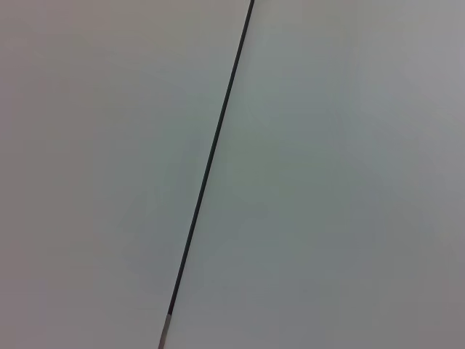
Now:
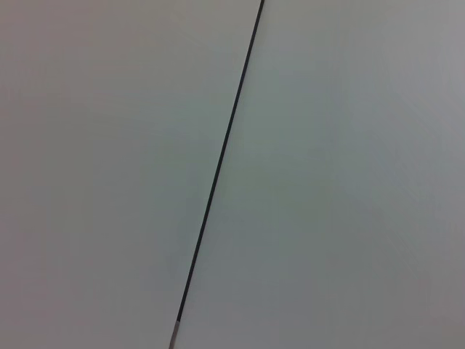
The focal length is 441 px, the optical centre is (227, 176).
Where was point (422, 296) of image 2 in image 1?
[449, 282]
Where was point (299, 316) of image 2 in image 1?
[308, 306]
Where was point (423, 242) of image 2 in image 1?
[449, 220]
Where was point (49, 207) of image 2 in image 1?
[14, 181]
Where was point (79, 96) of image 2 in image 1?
[50, 52]
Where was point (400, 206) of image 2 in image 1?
[423, 180]
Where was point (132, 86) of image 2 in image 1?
[112, 41]
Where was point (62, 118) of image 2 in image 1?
[30, 77]
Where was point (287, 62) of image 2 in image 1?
[292, 15]
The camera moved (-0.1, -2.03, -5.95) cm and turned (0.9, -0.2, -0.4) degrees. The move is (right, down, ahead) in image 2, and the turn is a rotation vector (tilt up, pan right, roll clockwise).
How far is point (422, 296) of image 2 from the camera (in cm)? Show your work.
Match in image 1: (449, 282)
Lens distortion: small
Corrected for the turn = (449, 282) rotated by (-0.9, 0.2, 0.4) degrees = (451, 291)
Disparity in x = 451 − 422 = 29 px
Pixels from centre = 451 − 227 = 224 px
Depth = (focal length × move right − pixels from centre × move ahead) / disparity = (441 × (-0.1) − 224 × (-5.95)) / 29 = (-44.1 − (-1332.8)) / 29 = 1288.7 / 29 = 44.4 cm
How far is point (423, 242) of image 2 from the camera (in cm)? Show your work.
Match in image 1: (449, 220)
Lens distortion: small
Corrected for the turn = (449, 220) rotated by (-0.9, 0.2, 0.4) degrees = (451, 229)
Disparity in x = 451 − 423 = 28 px
Pixels from centre = 451 − 227 = 224 px
Depth = (focal length × move right − pixels from centre × move ahead) / disparity = (441 × (-0.1) − 224 × (-5.95)) / 28 = (-44.1 − (-1332.8)) / 28 = 1288.7 / 28 = 46.0 cm
